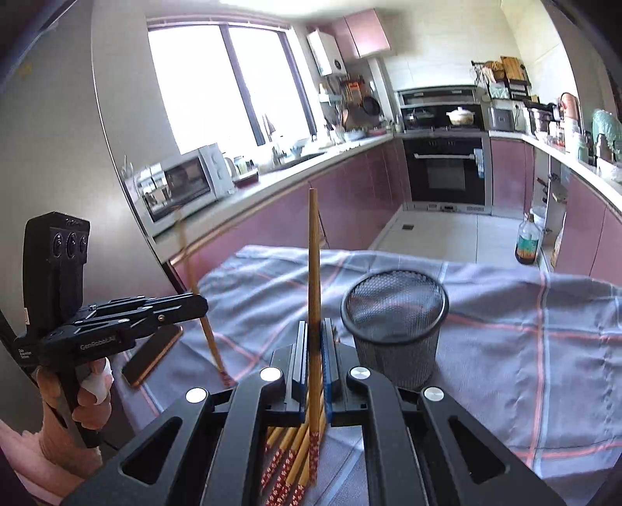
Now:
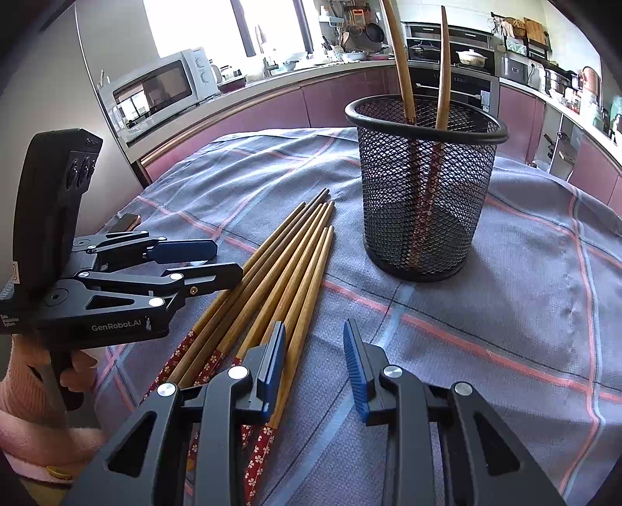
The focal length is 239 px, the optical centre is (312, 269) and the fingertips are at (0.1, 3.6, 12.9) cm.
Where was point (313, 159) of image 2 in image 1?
[323, 290]
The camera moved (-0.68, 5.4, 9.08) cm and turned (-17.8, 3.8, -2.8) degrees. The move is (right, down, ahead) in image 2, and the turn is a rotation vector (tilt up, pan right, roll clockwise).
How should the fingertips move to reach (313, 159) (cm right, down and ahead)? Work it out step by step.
Match in image 1: (323, 290)
Lens distortion: too large to triangulate
Depth by eye ≈ 27.2 cm
Right of the camera ≈ 0.1 cm
Down from the camera ≈ -13.6 cm
Offset = (right, down, depth) − fingertips = (0.1, -13.6, 27.2) − (0.1, 3.6, 12.9) = (0.0, -17.2, 14.3) cm
Would closing now pinch that exact spot? no
